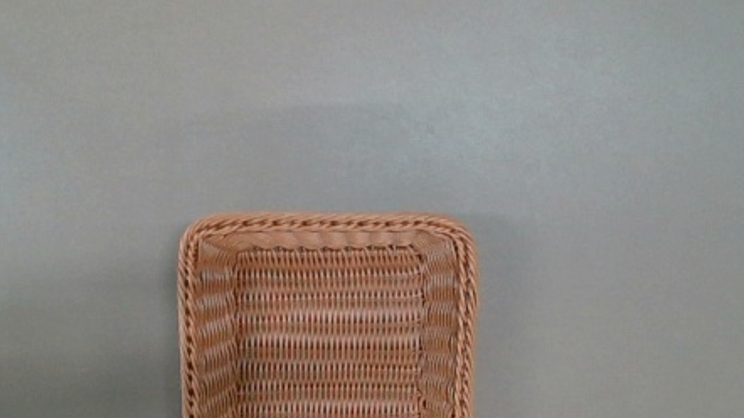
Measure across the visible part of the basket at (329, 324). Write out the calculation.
True size: about 23.9 cm
Opposite edges: (184, 407), (470, 407)
Size in the image = 470 - 184 = 286 px
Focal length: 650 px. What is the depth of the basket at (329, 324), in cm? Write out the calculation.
Depth = focal length * true size / size in the image = 650 * 23.9 / 286 = 54.3 cm
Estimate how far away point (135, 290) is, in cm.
59.5
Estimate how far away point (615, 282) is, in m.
0.592
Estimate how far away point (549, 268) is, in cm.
59.0
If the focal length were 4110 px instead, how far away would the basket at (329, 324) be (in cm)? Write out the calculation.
Depth = focal length * true size / size in the image = 4110 * 23.9 / 286 = 343.5 cm
